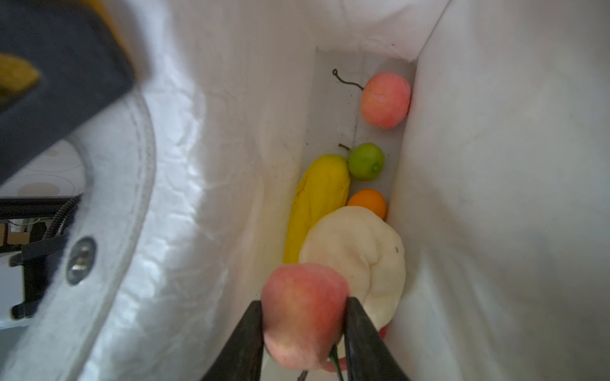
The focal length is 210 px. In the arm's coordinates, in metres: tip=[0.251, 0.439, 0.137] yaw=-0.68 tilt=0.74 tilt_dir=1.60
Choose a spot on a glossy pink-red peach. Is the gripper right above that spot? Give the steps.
Glossy pink-red peach: pixel (304, 326)
Spot straight below the gripper: (302, 310)
Gap right in the picture ~ 0.010 m
Gap up in the picture ~ 0.003 m
Picture right, in the arm's axes = (cos(yaw), sin(yaw)) = (cos(-0.68), sin(-0.68)) = (0.778, -0.629)
Picture up, in the arm's axes = (-sin(yaw), cos(yaw)) = (0.629, 0.778)
Move = gap right * picture right + gap up * picture up = 0.010 * (0.778, -0.629) + 0.003 * (0.629, 0.778) = (0.010, -0.004) m
Goal = tip + move = (0.251, 0.439) + (0.010, -0.004) = (0.261, 0.435) m
Length of the move = sqrt(0.010**2 + (-0.004)**2) = 0.011 m
Lined up (within 0.02 m)? 0.011 < 0.02, so yes
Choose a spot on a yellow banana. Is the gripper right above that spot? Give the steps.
Yellow banana: pixel (316, 203)
Spot straight below the gripper: (302, 310)
Gap right in the picture ~ -0.031 m (measured parallel to the ground, though from here the point appears right of the landing spot)
Gap up in the picture ~ 0.045 m
Picture right, in the arm's axes = (cos(yaw), sin(yaw)) = (cos(-0.68), sin(-0.68)) = (0.778, -0.629)
Picture up, in the arm's axes = (-sin(yaw), cos(yaw)) = (0.629, 0.778)
Move = gap right * picture right + gap up * picture up = -0.031 * (0.778, -0.629) + 0.045 * (0.629, 0.778) = (0.004, 0.055) m
Goal = tip + move = (0.251, 0.439) + (0.004, 0.055) = (0.255, 0.494) m
Length of the move = sqrt(0.004**2 + 0.055**2) = 0.055 m
Lined up (within 0.02 m)? 0.055 >= 0.02, so no
